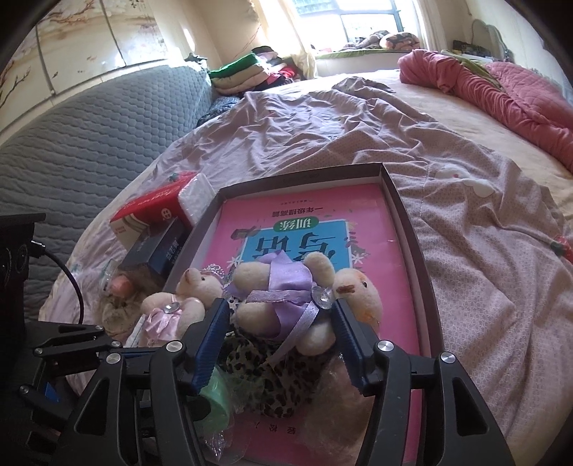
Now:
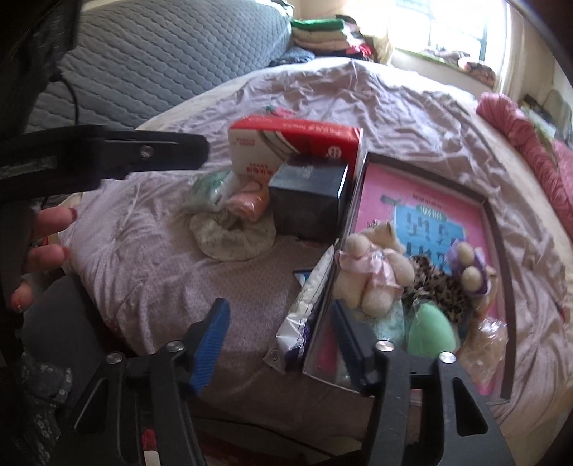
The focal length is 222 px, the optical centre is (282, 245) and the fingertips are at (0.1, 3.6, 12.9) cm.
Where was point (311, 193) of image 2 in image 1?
[134, 265]
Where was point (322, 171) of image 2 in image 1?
[151, 238]
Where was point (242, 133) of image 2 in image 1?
[116, 224]
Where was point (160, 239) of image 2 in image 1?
[89, 323]
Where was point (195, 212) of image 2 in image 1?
[101, 298]
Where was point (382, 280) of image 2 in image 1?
[154, 336]
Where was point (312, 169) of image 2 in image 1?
[146, 239]
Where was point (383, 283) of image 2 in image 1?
[155, 338]
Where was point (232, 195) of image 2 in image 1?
[112, 280]
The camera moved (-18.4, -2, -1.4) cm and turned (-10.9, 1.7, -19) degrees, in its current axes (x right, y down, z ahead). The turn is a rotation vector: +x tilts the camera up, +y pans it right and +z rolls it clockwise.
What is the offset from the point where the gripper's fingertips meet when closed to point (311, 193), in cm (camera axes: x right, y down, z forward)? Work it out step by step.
Match in image 1: (134, 265)
Lens distortion: too large to triangulate
Depth by eye ≈ 20.5 cm
Right of the camera = (x - centre x) · depth / focal length = (311 - 282) · 20.5 / 222 = 2.7 cm
Down from the camera = (y - centre y) · depth / focal length = (193 - 245) · 20.5 / 222 = -4.8 cm
Offset = (right, down, depth) - fingertips = (2.7, -4.8, 20.5) - (0.1, 3.6, 12.9) = (2.6, -8.4, 7.6) cm
Between the fingers? no
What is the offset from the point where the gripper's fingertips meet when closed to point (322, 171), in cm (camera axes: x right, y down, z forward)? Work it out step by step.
Match in image 1: (151, 238)
Lens distortion: too large to triangulate
Depth by eye ≈ 22.6 cm
Right of the camera ≈ 4.3 cm
Down from the camera ≈ -8.0 cm
Offset = (right, down, depth) - fingertips = (4.3, -8.0, 22.6) - (0.1, 3.6, 12.9) = (4.2, -11.6, 9.7) cm
Between the fingers? no
